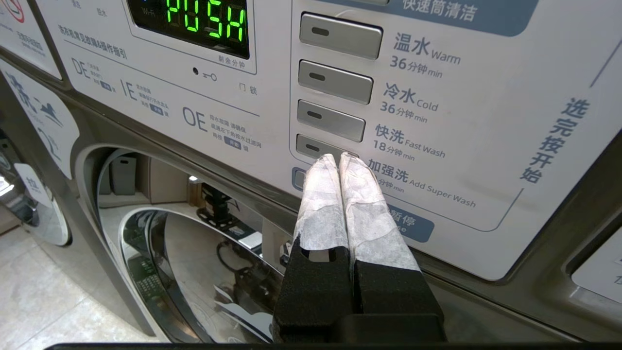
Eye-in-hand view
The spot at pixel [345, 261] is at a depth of 0.085 m.
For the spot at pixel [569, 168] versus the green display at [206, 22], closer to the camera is the spot at pixel [569, 168].
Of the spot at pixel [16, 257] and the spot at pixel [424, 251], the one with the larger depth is the spot at pixel [16, 257].
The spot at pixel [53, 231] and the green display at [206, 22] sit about 0.788 m from each other.
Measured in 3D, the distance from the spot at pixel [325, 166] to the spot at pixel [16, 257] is 1.482 m.
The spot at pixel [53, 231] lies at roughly 0.698 m from the camera.
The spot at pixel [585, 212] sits 0.119 m from the camera.
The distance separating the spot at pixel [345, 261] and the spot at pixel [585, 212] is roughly 0.101 m.
